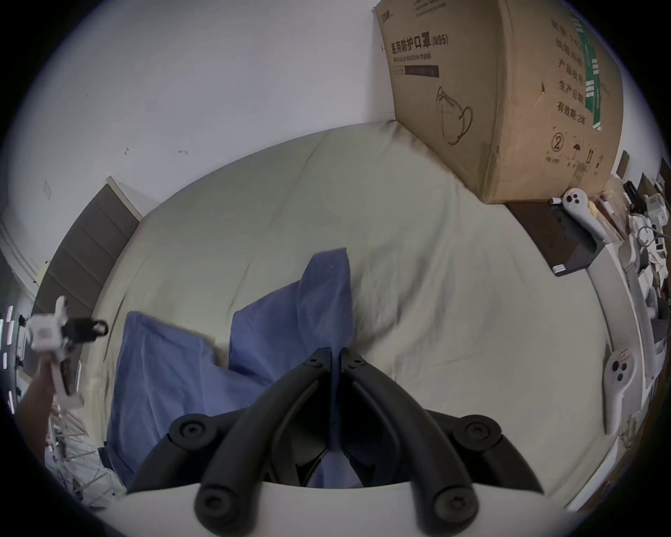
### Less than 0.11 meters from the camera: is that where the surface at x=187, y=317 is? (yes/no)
no

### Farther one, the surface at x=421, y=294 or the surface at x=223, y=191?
the surface at x=223, y=191

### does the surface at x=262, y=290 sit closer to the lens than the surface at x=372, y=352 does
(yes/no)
no

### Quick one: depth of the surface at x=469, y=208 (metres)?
0.269 meters

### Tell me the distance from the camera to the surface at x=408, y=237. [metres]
0.258 meters

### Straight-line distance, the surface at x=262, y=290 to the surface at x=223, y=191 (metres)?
0.444 meters

